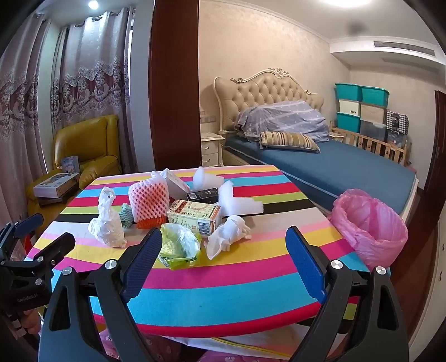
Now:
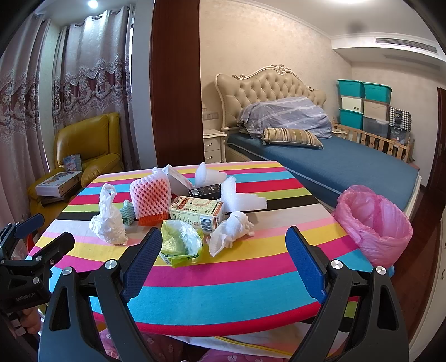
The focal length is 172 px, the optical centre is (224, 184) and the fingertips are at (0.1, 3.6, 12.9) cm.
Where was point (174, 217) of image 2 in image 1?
[172, 221]
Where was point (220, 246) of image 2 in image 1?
[217, 249]
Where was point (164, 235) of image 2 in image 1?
[163, 237]
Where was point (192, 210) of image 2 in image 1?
[190, 214]
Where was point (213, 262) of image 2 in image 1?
[210, 265]
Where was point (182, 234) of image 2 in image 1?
[180, 237]
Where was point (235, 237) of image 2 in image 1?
[232, 241]
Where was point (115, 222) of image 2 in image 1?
[114, 225]
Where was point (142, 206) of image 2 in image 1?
[140, 209]
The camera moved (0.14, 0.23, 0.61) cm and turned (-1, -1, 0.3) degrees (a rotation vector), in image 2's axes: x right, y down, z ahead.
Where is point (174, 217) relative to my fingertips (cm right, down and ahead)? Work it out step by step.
Same point in image 1: (172, 221)
Lens distortion: small
Corrected for the turn = (172, 221) rotated by (1, 1, -0.3) degrees = (176, 218)
Shift in x = 176 - 174 = 2 px, too small to triangulate
Depth ≈ 32.6 cm
Right of the camera ≈ -9.8 cm
Down from the camera ≈ 6.5 cm
From the fingertips = (right, down, depth) - fingertips = (-9.8, 6.5, 32.6) - (0.1, 3.6, 12.9) = (-9.9, 2.9, 19.7) cm
Between the fingers? no
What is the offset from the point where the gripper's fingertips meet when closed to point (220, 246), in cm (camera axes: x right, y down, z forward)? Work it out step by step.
Same point in image 1: (217, 249)
Lens distortion: small
Corrected for the turn = (217, 249) rotated by (1, 1, -0.3) degrees = (220, 246)
Shift in x = 220 - 220 = 0 px, too small to triangulate
Depth ≈ 26.2 cm
Right of the camera ≈ -0.6 cm
Down from the camera ≈ 9.9 cm
From the fingertips = (right, down, depth) - fingertips = (-0.6, 9.9, 26.2) - (0.1, 3.6, 12.9) = (-0.7, 6.3, 13.3) cm
Between the fingers? no
